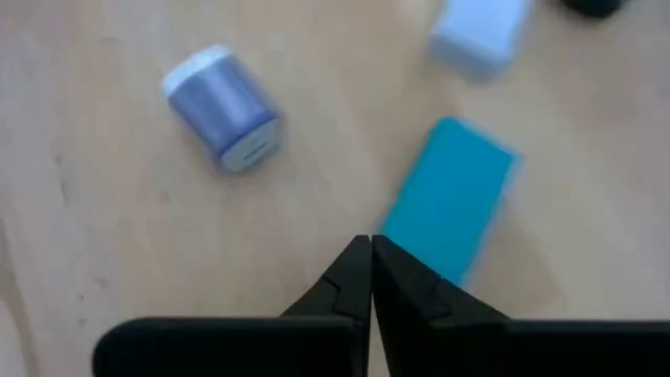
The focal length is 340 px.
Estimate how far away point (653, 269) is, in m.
0.15
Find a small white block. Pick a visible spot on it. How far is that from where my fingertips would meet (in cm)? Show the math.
Where the fingertips would meet: pixel (370, 248), depth: about 10.9 cm
Small white block: pixel (477, 27), depth: about 15.6 cm
Ahead = object depth - fingertip depth = 15.6 - 10.9 = 4.7 cm
Right of the fingertips: about 5.4 cm
Down from the fingertips: about -9.3 cm
Straight-line distance = sqrt(ahead^2 + right^2 + down^2) = sqrt(4.7^2 + 5.4^2 + (-9.3)^2) = 11.7 cm
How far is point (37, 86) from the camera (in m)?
0.14
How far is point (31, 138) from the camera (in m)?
0.14
